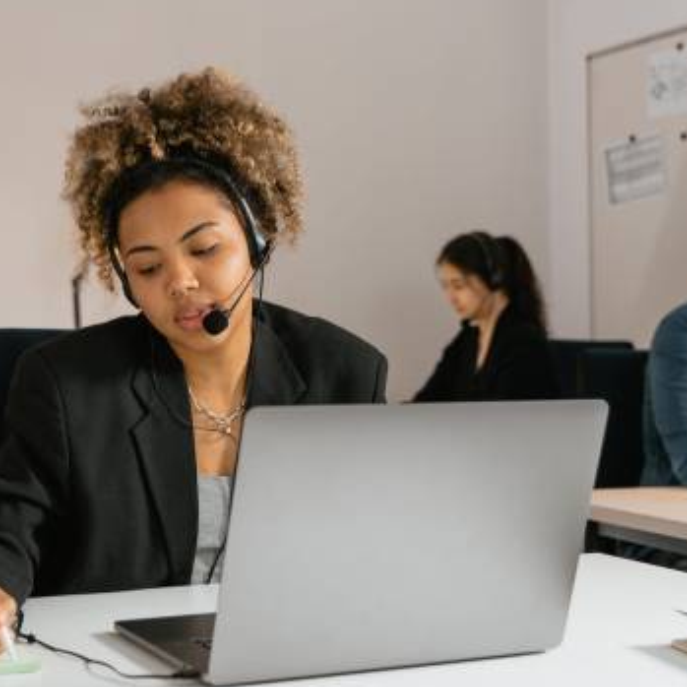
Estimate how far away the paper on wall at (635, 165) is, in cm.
496.9
